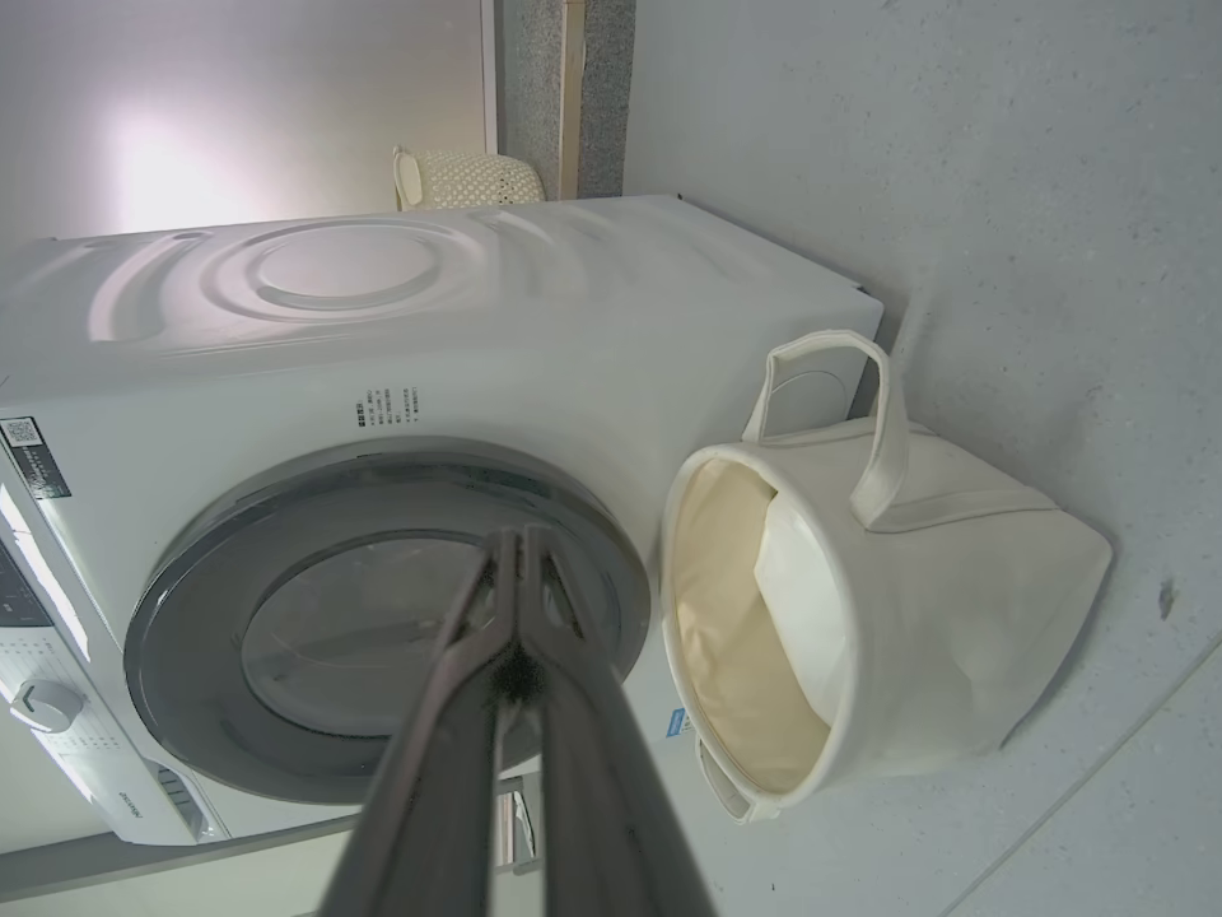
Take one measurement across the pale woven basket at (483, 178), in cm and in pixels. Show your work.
Physical size ≈ 24.9 cm
Endpoints: (393, 178), (540, 178)
Size in pixels = 540 - 393 = 147 px
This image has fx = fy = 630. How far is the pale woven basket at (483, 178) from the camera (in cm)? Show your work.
Distance = focal length * physical size / size in pixels = 630 * 24.9 / 147 = 106.7 cm
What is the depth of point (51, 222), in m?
1.12
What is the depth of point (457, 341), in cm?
46.4
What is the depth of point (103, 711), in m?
0.57
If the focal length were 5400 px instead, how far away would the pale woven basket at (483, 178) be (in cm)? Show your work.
Distance = focal length * physical size / size in pixels = 5400 * 24.9 / 147 = 914.7 cm
